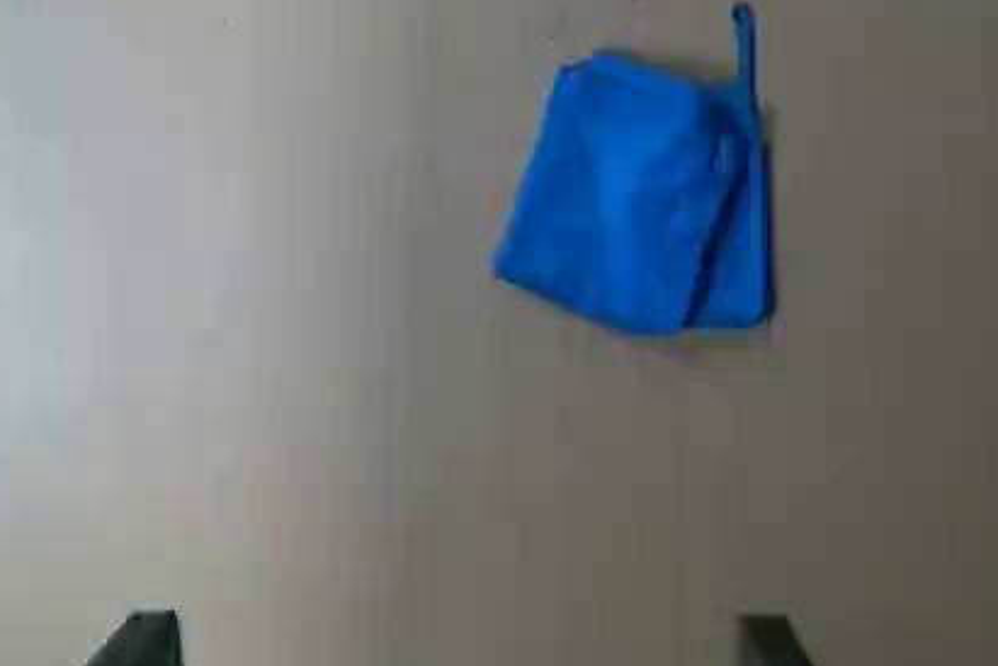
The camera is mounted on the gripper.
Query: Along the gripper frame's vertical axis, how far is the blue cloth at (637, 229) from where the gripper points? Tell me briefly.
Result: 4.6 cm up in the tool frame.
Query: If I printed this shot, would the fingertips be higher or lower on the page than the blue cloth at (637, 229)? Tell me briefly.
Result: In the shot, the fingertips appear lower than the blue cloth at (637, 229).
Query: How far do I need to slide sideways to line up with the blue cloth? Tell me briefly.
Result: 7.7 cm right, roughly.
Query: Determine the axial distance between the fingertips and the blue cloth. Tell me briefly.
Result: Around 40.3 cm to go.
